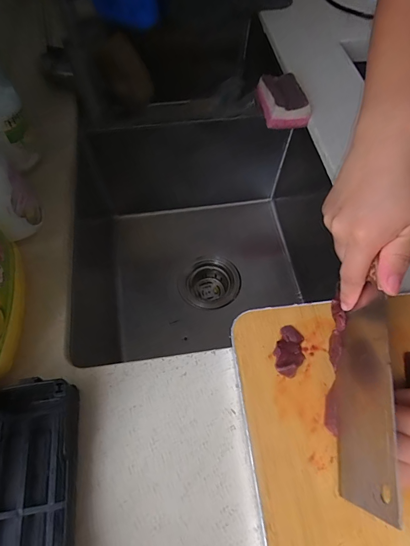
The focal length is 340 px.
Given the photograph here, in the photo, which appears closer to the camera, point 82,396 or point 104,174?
point 82,396

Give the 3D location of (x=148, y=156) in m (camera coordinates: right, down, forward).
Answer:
(-0.097, -0.202, 0.587)

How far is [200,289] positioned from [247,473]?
40.6cm

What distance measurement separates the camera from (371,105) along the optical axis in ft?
0.85

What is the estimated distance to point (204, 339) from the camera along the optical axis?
570 mm

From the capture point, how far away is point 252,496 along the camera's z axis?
11.14 inches

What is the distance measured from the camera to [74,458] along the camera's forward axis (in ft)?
0.96

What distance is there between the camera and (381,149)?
0.798ft

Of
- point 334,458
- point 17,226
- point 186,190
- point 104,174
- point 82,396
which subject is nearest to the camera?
point 334,458

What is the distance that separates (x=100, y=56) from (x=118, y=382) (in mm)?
476

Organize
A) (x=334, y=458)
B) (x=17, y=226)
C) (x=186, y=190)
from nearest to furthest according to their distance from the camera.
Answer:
(x=334, y=458), (x=17, y=226), (x=186, y=190)

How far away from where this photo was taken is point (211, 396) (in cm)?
32.2

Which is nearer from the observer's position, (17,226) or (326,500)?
(326,500)

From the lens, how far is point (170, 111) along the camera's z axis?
0.81m

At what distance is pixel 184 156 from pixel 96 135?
0.508 ft

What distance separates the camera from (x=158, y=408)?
315mm

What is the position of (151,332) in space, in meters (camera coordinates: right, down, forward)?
(-0.089, 0.098, 0.560)

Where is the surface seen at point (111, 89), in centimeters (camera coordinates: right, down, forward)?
(-16.1, -31.5, 58.0)

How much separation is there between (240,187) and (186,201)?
0.370 ft

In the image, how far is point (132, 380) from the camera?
32.7cm

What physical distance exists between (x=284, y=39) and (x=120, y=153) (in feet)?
1.28

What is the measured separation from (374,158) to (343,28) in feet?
1.89

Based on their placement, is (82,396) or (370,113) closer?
(370,113)
